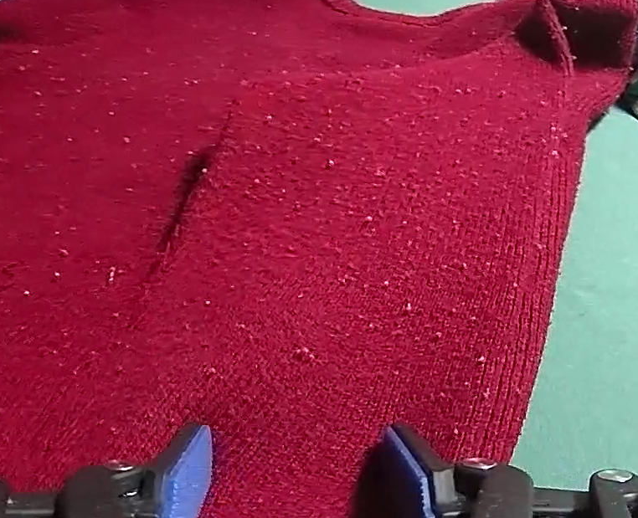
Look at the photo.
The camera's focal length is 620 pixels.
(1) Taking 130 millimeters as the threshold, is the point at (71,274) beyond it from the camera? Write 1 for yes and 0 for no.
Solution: 1
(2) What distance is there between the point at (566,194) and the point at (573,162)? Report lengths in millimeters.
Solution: 24 millimeters
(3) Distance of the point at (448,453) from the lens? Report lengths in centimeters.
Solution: 15.8 centimeters
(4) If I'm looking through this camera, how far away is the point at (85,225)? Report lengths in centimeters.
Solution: 23.6 centimeters
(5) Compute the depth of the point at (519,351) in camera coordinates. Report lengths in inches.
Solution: 7.2 inches
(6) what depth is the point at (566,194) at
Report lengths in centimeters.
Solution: 23.4 centimeters
